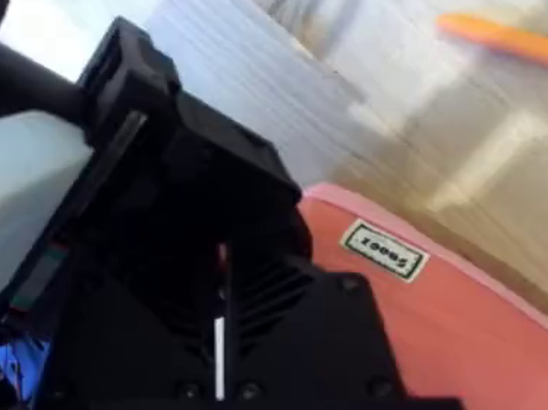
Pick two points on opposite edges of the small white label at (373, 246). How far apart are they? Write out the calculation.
Real size ≈ 3.7 cm
Edge pixels: (345, 232), (421, 270)
Size in the image = √((421 - 345)² + (270 - 232)²) = 85 px
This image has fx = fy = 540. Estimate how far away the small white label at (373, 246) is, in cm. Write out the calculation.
Depth = focal length × real size / size in the image = 540 × 3.7 / 85 = 23.5 cm
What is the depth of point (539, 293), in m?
0.255
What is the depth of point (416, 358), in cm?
21.0
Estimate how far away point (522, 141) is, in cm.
24.9
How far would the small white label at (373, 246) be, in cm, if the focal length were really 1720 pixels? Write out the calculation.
Depth = focal length × real size / size in the image = 1720 × 3.7 / 85 = 74.9 cm
